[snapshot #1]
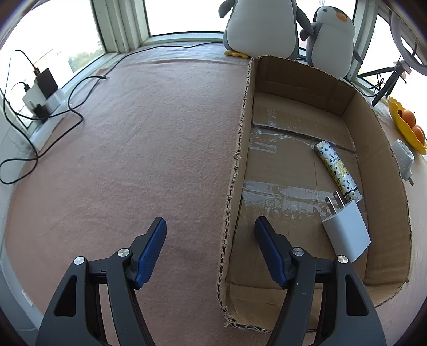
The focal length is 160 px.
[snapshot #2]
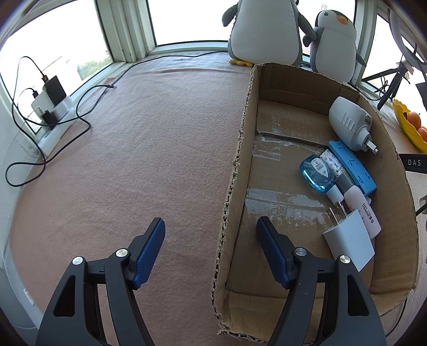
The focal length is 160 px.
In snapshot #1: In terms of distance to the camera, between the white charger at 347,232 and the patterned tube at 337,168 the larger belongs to the patterned tube.
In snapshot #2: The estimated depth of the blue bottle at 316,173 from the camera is 12.9 cm.
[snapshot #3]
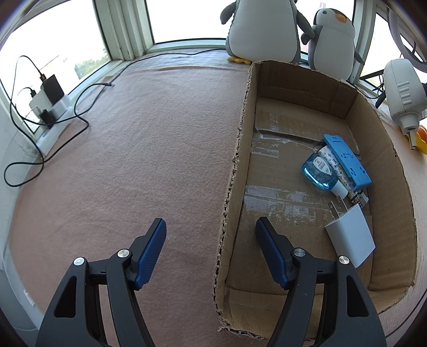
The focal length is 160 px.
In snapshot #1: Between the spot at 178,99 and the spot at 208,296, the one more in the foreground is the spot at 208,296.
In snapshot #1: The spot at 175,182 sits 14.9 cm from the camera.
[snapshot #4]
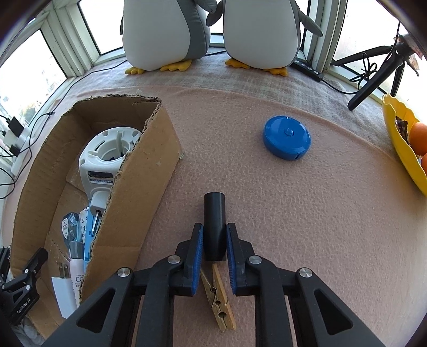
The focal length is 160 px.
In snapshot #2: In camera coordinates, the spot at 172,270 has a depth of 11.2 cm.
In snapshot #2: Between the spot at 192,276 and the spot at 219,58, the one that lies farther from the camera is the spot at 219,58.
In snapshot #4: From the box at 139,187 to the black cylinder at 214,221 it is 5.8 cm.
